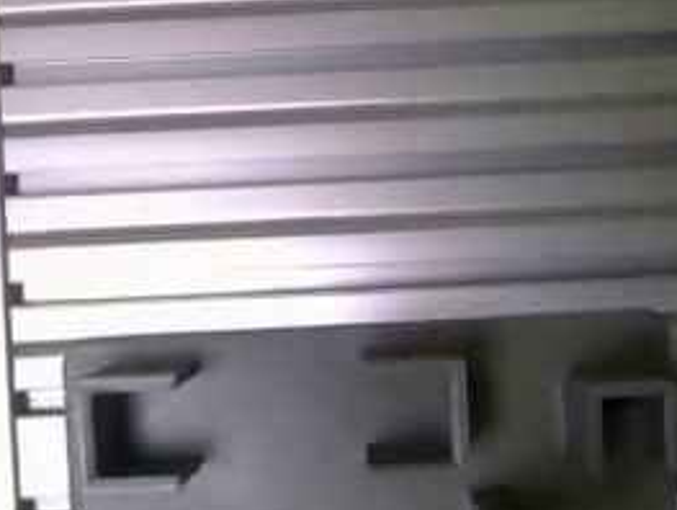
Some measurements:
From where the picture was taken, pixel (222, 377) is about 36.2 cm away.
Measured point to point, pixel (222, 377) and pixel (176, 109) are 9.8 cm apart.
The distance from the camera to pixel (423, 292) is 36.8 cm.
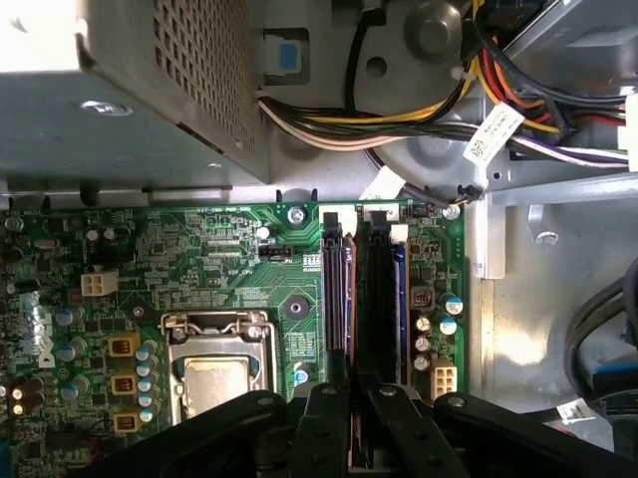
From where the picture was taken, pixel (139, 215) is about 18.4 cm away.
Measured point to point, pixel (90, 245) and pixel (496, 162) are 19.7 cm apart.
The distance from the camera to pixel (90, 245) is 18.5 cm.
